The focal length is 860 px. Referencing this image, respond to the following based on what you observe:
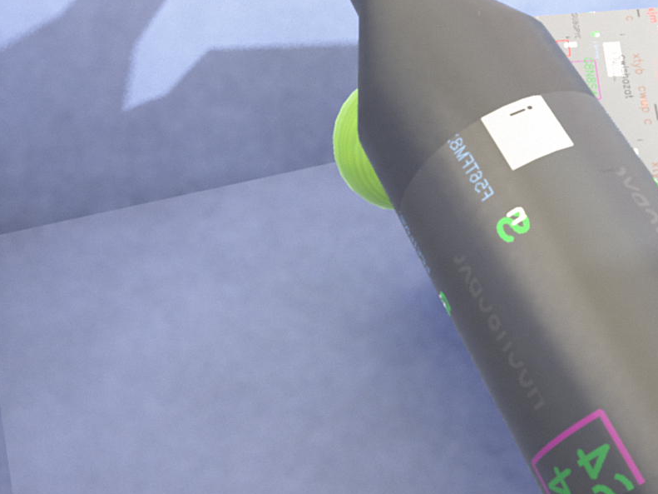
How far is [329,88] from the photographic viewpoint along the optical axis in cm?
50.0

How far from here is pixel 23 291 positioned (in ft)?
1.44

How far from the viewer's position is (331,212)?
0.49 m

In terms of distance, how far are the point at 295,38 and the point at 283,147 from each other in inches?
2.71

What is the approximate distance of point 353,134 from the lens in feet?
1.18

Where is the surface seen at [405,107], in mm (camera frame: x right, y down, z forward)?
(24, -44, 271)

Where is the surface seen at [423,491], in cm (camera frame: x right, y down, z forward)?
(3.8, 10.0, 34.9)

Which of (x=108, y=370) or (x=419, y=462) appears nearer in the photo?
(x=419, y=462)

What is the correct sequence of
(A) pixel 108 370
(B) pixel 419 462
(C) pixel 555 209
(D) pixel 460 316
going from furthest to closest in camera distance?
(A) pixel 108 370 > (B) pixel 419 462 > (D) pixel 460 316 > (C) pixel 555 209

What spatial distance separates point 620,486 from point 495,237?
74 mm

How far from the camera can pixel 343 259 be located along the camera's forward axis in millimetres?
462

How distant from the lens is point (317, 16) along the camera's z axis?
468mm

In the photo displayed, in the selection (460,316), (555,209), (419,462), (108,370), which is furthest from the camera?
(108,370)

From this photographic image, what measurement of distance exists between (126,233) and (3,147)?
3.09 inches

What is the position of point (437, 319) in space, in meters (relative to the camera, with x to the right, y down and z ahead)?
(0.054, 0.036, 0.427)

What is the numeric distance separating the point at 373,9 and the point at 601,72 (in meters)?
0.10

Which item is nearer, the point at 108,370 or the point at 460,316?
the point at 460,316

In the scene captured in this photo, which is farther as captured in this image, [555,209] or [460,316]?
[460,316]

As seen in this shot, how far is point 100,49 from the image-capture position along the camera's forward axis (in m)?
0.43

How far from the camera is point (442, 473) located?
356 millimetres

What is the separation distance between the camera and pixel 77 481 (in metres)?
0.35

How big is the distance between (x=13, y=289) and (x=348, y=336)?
17.4cm

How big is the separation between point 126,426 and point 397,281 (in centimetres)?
15.7
